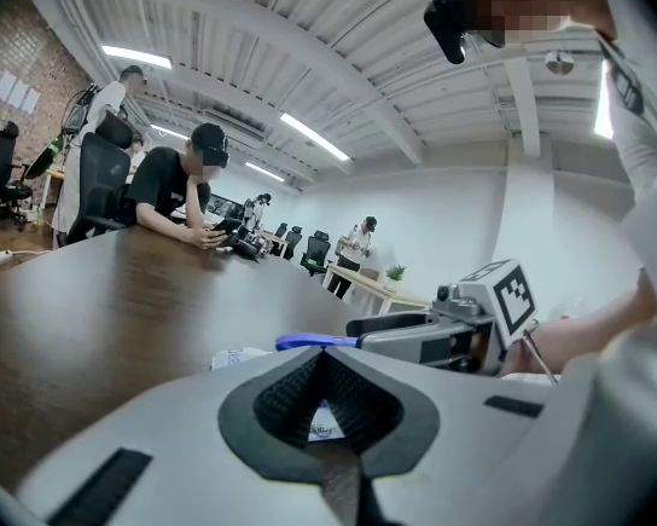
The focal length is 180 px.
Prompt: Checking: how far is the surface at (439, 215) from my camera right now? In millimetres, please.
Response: 2215 mm

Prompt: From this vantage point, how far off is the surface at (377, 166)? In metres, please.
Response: 3.172 m

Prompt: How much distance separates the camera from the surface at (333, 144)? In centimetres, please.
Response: 240.0 cm

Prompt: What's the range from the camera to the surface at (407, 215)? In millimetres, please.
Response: 2585 mm

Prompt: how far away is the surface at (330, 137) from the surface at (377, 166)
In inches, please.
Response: 42.0 in

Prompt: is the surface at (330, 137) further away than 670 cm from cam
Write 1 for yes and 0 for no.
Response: 0

